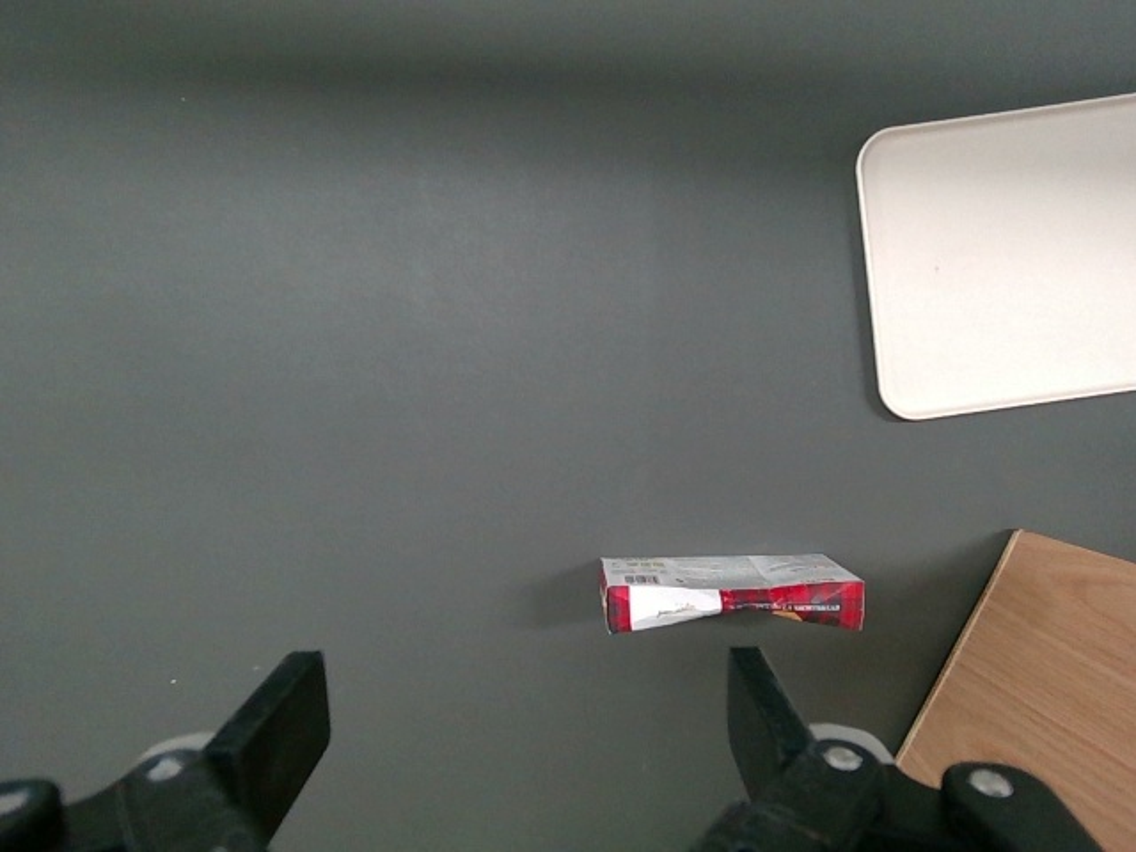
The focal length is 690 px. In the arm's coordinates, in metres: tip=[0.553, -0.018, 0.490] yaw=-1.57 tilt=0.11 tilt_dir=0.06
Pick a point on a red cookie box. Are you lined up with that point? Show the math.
Red cookie box: at (732, 595)
Going straight down, the gripper lands at: (562, 462)
Error right in the image: about 0.137 m
Error up in the image: about -0.099 m
Image right, in the arm's axes = (cos(yaw), sin(yaw)) = (cos(-1.57), sin(-1.57)) = (0.001, -1.000)
Image up, in the arm's axes = (-sin(yaw), cos(yaw)) = (1.000, 0.001)
Move = error right * image right + error up * image up = 0.137 * (0.001, -1.000) + (-0.099) * (1.000, 0.001) = (-0.099, -0.137) m
Target = tip + move = (0.553, -0.018) + (-0.099, -0.137) = (0.454, -0.155) m
Distance to move = sqrt((-0.099)^2 + (-0.137)^2) = 0.169 m
Lined up (within 0.02 m)? 0.169 >= 0.02, so no
